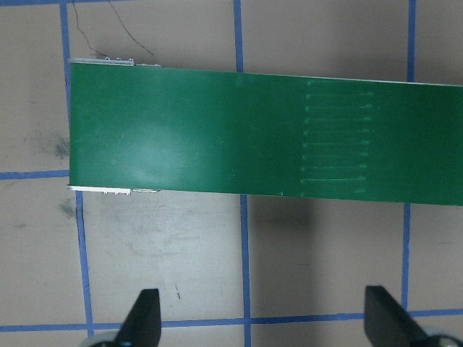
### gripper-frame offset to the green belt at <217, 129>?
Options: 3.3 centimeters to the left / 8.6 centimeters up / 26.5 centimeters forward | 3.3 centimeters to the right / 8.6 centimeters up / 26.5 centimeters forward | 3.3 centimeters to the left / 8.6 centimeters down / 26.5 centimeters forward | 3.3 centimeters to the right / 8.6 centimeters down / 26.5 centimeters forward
3.3 centimeters to the left / 8.6 centimeters up / 26.5 centimeters forward

